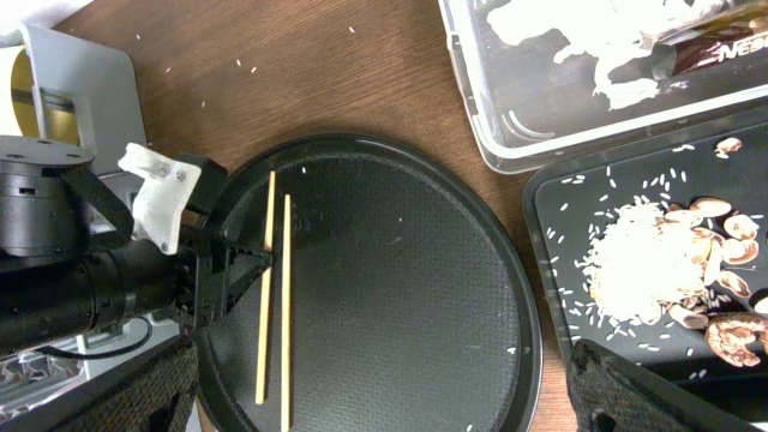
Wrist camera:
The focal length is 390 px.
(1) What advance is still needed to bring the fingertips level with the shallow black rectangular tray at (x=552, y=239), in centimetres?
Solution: 20.0 centimetres
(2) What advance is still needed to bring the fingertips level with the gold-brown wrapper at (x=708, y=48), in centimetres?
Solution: 19.4 centimetres
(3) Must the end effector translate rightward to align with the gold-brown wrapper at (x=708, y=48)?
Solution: Yes
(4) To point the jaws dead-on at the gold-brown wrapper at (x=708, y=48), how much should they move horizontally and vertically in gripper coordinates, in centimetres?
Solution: 20.5 centimetres right; 6.5 centimetres up
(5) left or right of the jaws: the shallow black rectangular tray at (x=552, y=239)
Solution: Right
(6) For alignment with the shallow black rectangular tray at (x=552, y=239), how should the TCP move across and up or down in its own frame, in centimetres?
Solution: 13.4 centimetres right; 7.4 centimetres down
